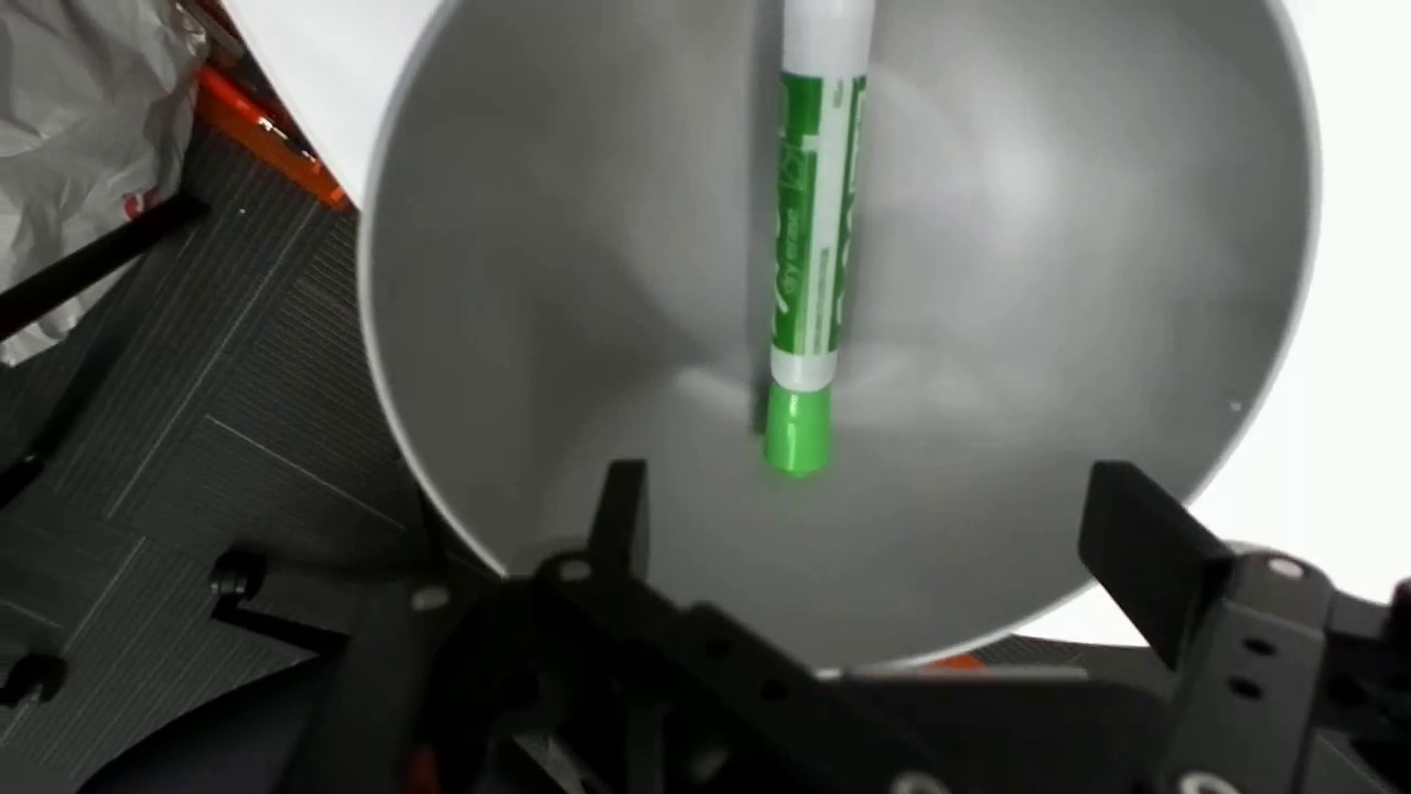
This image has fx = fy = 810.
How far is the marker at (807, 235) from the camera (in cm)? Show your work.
Real size: about 1.7 cm
Endpoints: (777, 233), (849, 240)
Apparent size = sqrt((849 - 777)^2 + (240 - 233)^2) = 72 px
Distance = focal length * real size / apparent size = 810 * 1.7 / 72 = 19.1 cm
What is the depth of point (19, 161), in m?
0.715
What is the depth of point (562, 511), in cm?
19.1
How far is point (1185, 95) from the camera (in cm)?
14.9
